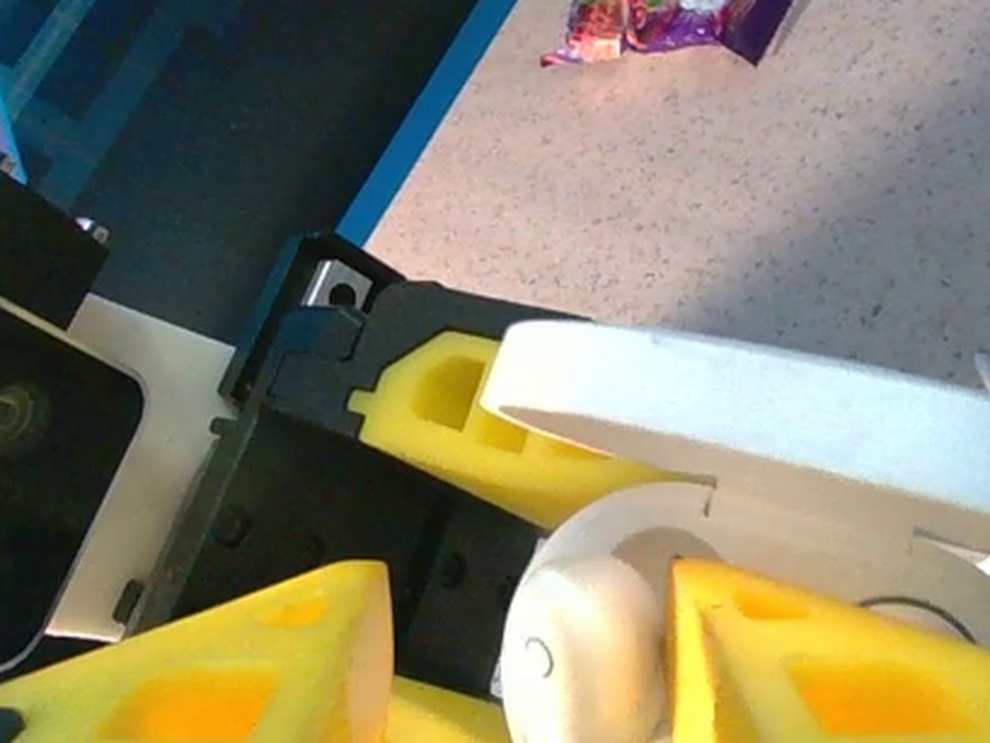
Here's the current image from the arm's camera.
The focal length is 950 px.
What is the two-direction offset between the gripper axis and the lid at pixel x=804, y=432, in meters? -> right 0.021m, up 0.028m
Where do I need to move, side to side and up and down, to be pointing at the earbud at pixel x=584, y=654, in meters? -> right 0.005m, down 0.003m
